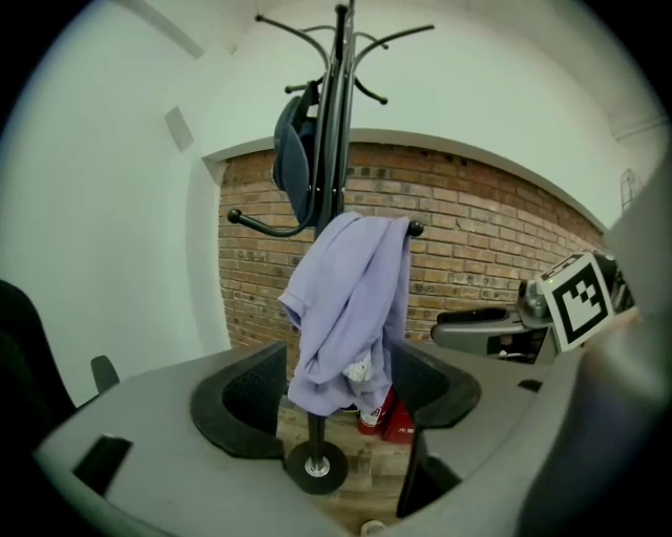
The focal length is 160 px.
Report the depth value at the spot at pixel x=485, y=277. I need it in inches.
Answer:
Roughly 22.0 in.
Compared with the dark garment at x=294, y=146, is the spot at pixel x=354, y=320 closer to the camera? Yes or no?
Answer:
Yes.
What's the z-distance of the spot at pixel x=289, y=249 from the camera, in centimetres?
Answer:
Somewhere near 69.8 cm.
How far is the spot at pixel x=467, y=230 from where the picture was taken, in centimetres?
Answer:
Maybe 55.1 cm.
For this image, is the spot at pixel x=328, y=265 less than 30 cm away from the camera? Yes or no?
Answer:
Yes.
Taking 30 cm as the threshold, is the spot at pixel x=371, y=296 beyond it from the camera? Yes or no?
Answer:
No.
